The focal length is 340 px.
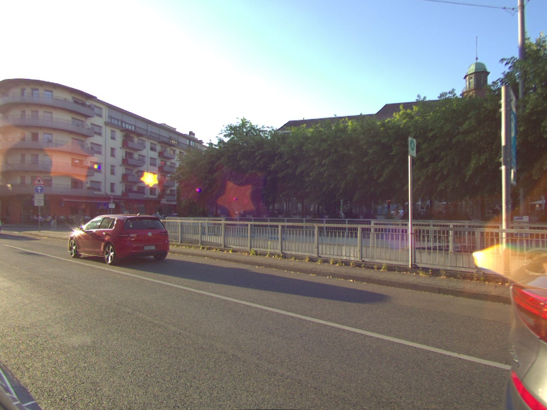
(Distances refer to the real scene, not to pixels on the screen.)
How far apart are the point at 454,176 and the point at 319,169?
27.1 ft

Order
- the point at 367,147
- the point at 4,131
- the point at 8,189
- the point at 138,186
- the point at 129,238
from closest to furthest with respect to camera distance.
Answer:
the point at 129,238
the point at 367,147
the point at 8,189
the point at 4,131
the point at 138,186

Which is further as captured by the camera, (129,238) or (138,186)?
(138,186)

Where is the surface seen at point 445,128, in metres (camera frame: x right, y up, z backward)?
(8.05, 3.45, -15.95)

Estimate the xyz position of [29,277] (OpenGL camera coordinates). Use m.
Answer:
(-5.59, -1.61, -7.79)

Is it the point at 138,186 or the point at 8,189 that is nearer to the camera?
the point at 8,189

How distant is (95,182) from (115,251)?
158 ft

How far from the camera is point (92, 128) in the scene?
5160 centimetres

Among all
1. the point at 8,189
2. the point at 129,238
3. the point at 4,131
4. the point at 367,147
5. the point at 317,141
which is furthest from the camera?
the point at 4,131

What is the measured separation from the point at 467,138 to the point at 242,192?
16.0 meters

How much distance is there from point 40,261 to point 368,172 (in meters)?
17.0

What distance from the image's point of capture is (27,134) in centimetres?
4426

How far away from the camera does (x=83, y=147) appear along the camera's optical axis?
49.7 m

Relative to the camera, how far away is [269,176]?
2729cm

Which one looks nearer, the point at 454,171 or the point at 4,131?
the point at 454,171

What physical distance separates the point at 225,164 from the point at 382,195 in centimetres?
1229

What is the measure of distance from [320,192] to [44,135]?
4109 cm

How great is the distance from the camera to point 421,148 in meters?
18.8

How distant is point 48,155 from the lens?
45.0 m

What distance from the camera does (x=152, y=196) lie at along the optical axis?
6573 centimetres

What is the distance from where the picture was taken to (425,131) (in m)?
18.2

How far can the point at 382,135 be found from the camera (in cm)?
2154

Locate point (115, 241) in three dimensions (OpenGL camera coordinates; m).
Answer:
(-4.36, -0.97, -9.41)
